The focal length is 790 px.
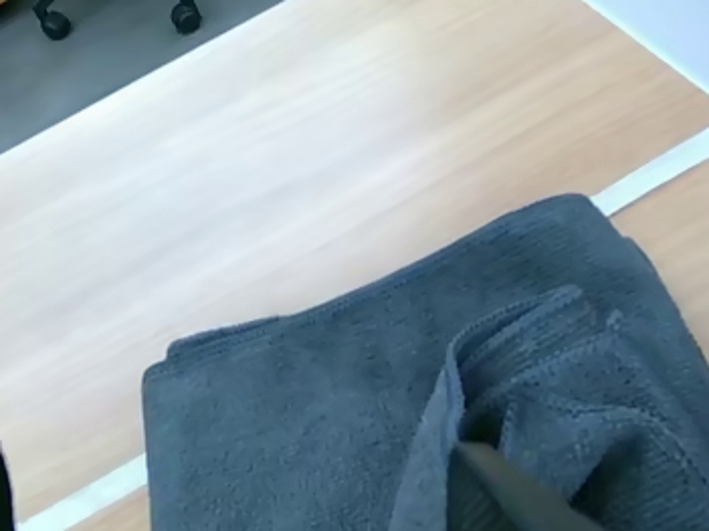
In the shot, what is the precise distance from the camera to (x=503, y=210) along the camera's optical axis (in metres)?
0.315

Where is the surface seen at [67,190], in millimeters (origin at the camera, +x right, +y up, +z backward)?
(-145, 38, -389)

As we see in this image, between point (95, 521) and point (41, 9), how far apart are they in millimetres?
1788

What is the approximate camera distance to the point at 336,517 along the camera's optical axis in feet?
0.845

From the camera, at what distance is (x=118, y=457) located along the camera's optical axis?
293 mm

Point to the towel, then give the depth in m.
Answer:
[293,521], 0.260 m

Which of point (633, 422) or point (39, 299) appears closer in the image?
point (633, 422)

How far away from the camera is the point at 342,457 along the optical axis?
269 millimetres

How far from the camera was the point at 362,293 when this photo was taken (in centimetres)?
29.2

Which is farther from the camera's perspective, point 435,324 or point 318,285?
point 318,285

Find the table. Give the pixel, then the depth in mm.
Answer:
[273, 158], 364 mm

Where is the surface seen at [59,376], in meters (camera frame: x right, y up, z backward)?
(-0.124, -0.047, -0.323)

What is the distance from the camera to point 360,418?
0.903 feet

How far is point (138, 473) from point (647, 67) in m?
0.267

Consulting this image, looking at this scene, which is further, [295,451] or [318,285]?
[318,285]

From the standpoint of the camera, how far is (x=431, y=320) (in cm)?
28.5

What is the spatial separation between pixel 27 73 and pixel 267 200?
1.656 metres

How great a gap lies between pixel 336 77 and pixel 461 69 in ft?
0.202

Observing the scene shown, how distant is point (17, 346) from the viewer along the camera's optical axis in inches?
13.31
